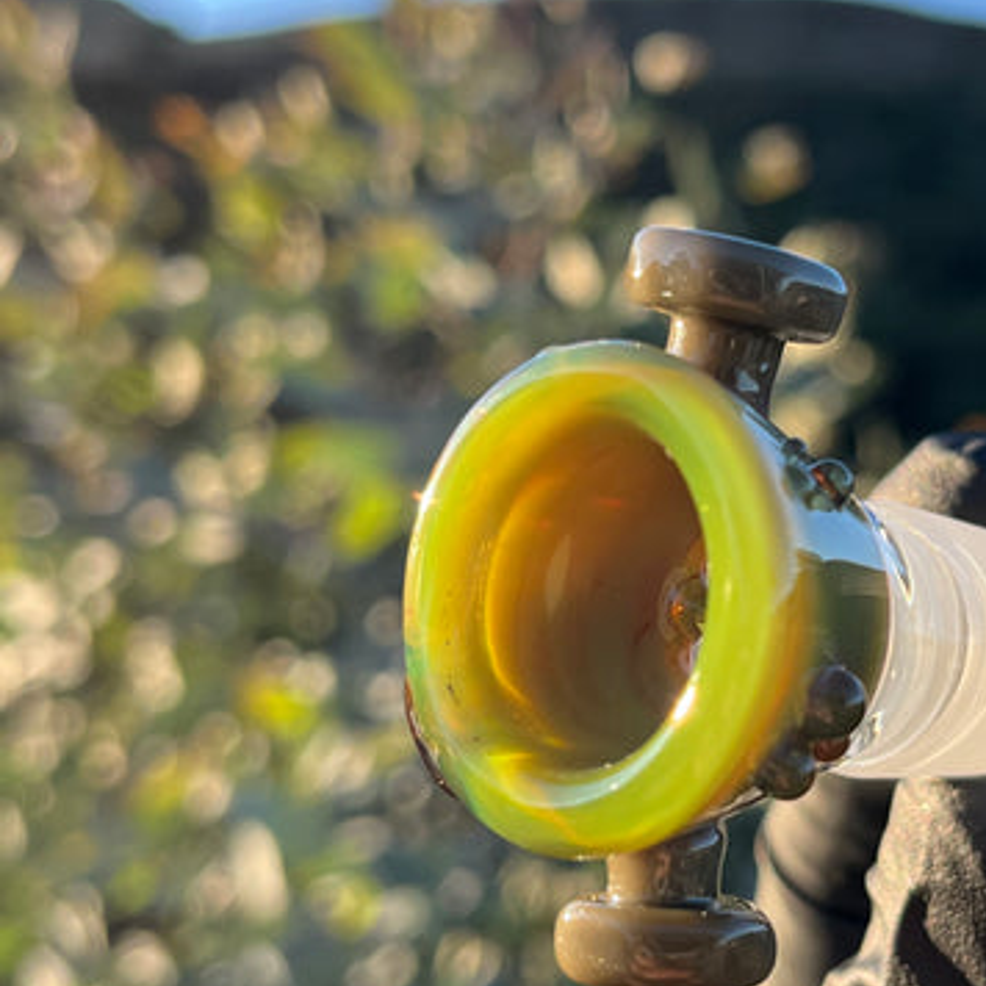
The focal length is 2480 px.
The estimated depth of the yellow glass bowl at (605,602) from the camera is 170 millimetres.
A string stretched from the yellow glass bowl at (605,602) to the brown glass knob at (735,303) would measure 23 millimetres.
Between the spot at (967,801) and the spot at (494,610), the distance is 48 millimetres.
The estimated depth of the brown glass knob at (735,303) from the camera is 172 millimetres.
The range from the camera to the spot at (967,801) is 197 millimetres.
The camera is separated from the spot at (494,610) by 167 millimetres.
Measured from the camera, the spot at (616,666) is 170 millimetres away.
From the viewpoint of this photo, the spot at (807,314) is 176 millimetres away.
